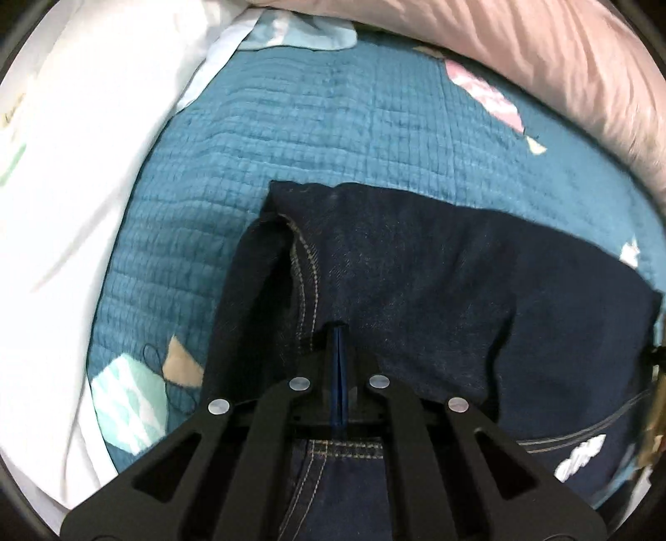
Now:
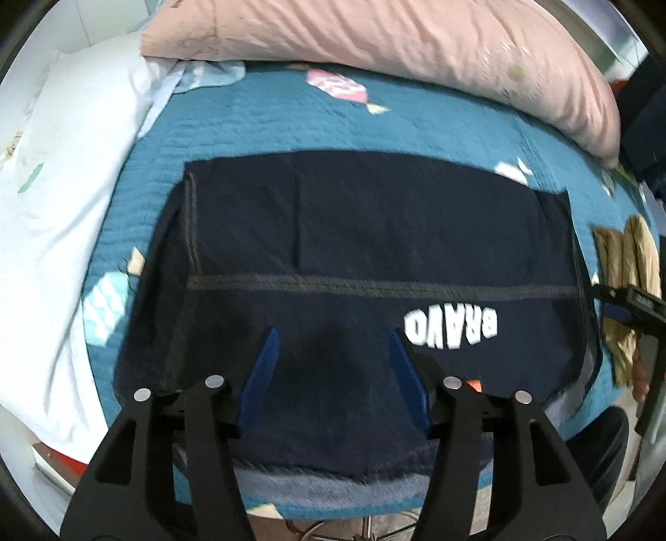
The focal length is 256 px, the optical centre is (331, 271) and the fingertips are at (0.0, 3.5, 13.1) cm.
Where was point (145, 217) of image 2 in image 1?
[188, 275]
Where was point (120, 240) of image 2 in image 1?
[143, 303]
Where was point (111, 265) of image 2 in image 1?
[130, 344]
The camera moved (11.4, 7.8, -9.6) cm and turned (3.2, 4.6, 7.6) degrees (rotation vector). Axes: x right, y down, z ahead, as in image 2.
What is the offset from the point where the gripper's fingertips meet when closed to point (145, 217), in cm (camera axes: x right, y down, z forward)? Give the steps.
In image 1: (188, 275)
Lens distortion: too large to triangulate
Depth ≈ 22.1 cm
Right of the camera ≈ -20.4 cm
Down from the camera ≈ -5.9 cm
Offset = (right, down, depth) - fingertips = (-20.4, -5.9, 22.1) - (0.0, 3.5, 13.1) = (-20.4, -9.4, 9.0) cm
Is that point where the fingertips would close? no
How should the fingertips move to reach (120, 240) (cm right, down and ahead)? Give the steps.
In image 1: (143, 303)
Lens distortion: too large to triangulate
Depth ≈ 21.5 cm
Right of the camera ≈ -23.8 cm
Down from the camera ≈ -3.5 cm
Offset = (right, down, depth) - fingertips = (-23.8, -3.5, 21.5) - (0.0, 3.5, 13.1) = (-23.8, -7.0, 8.4) cm
Is that point where the fingertips would close? no
